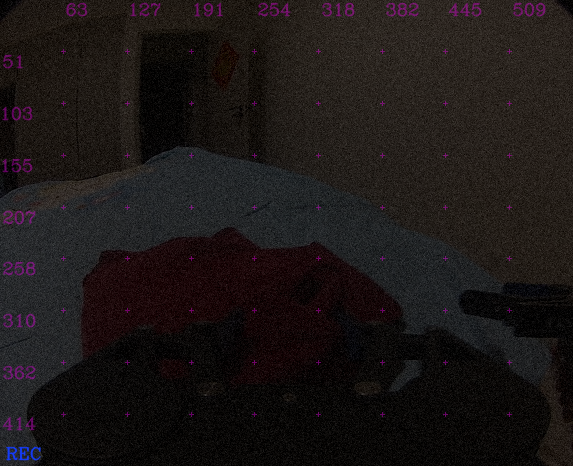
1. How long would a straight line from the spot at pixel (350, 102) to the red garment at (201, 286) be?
179.5 centimeters
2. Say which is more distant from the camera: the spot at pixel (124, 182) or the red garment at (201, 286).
the spot at pixel (124, 182)
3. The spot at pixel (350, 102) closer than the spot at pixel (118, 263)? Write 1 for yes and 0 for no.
0
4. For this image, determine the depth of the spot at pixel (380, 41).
122.4 centimeters
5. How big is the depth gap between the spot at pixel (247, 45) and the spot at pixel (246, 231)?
142.9 centimeters
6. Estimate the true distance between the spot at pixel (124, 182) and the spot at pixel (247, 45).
182.4 centimeters
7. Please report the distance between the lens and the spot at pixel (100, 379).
5.4 centimeters
